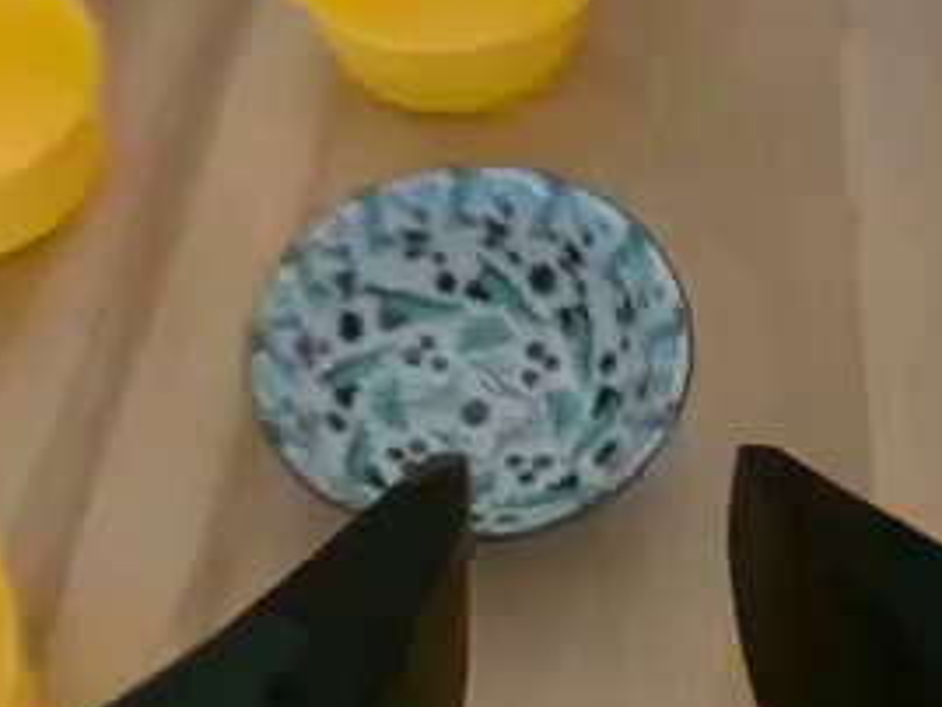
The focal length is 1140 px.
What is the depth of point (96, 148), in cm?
40.1
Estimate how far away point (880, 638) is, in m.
0.073
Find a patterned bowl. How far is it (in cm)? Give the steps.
Location: (471, 327)
Endpoints: (260, 303), (683, 388)
Apparent span = sqrt((683 - 260)^2 + (388 - 303)^2) = 431 px
Physical span: about 11.6 cm
Distance = focal length * physical span / apparent span = 1140 * 11.6 / 431 = 30.7 cm
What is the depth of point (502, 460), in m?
0.320
